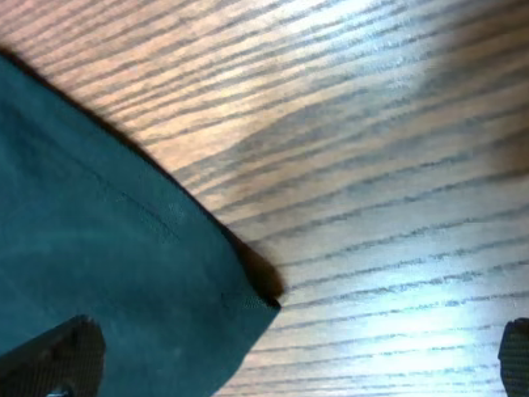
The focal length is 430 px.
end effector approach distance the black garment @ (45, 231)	3.2 inches
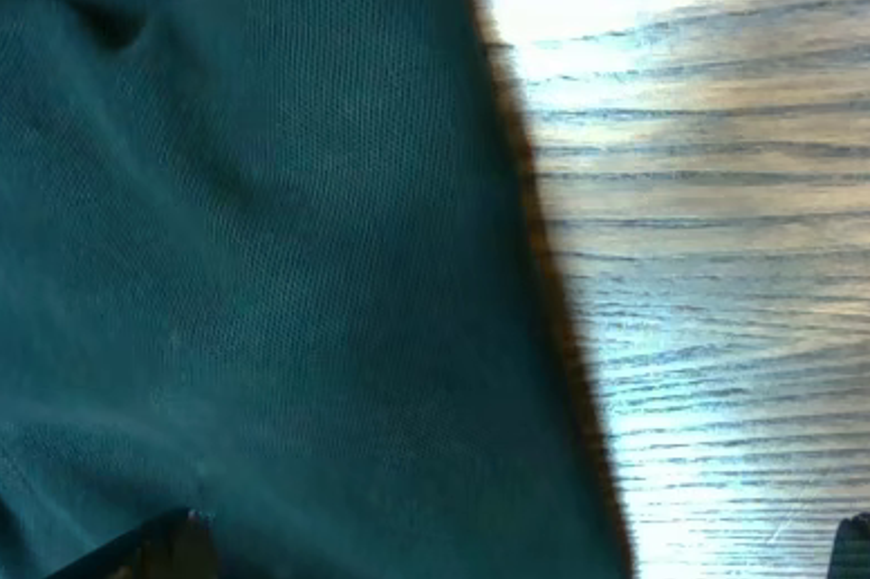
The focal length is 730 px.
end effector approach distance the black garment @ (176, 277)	2.3 inches
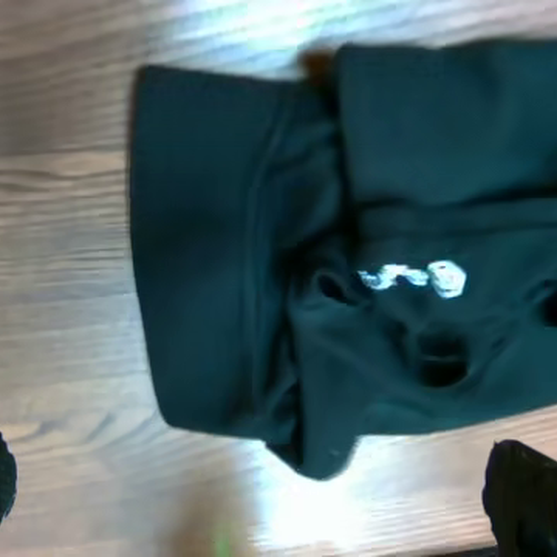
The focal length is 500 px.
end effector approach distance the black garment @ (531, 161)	6.9 inches
